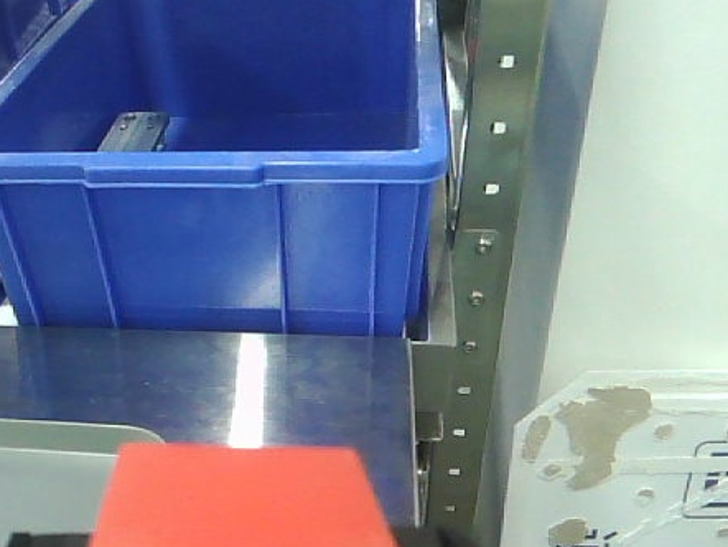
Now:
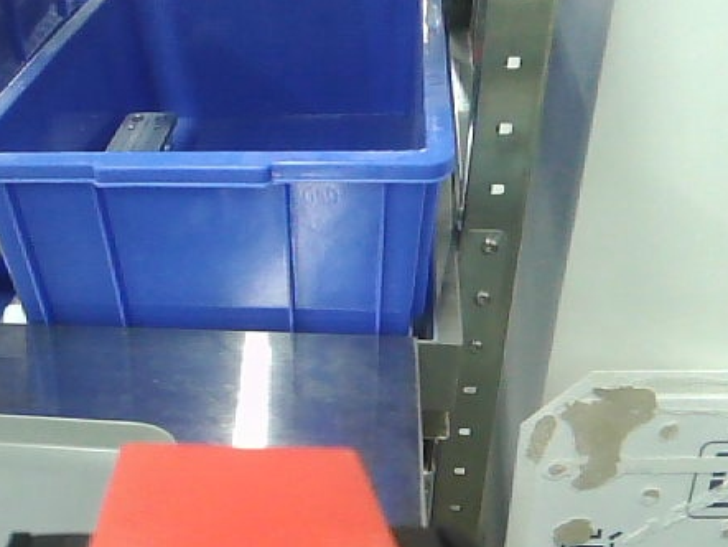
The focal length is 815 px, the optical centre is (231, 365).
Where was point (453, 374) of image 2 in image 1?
[447, 375]
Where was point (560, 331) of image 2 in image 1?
[555, 331]
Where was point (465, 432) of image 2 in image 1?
[459, 433]
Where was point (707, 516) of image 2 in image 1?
[702, 516]
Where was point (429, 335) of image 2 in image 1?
[422, 336]
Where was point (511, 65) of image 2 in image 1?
[505, 64]
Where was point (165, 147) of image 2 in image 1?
[157, 147]
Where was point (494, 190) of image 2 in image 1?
[489, 189]
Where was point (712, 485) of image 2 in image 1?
[707, 485]
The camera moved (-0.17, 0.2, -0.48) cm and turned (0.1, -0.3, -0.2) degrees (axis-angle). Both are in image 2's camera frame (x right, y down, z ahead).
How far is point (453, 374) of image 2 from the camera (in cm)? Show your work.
Same point in image 1: (447, 375)
Lens distortion: small
Without the rotation = (447, 375) rotated by (-0.1, 0.3, 0.2) degrees = (452, 377)
Shift in y = 377 - 374 = 3 px, too small to triangulate
Depth by eye: about 60.3 cm
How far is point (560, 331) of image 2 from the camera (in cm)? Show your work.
Same point in image 1: (555, 331)
Lens distortion: small
Without the rotation = (555, 331) rotated by (-0.1, 0.3, 0.2) degrees = (560, 333)
Shift in y = 333 - 331 = 2 px, too small to triangulate
Depth by eye: about 81.0 cm
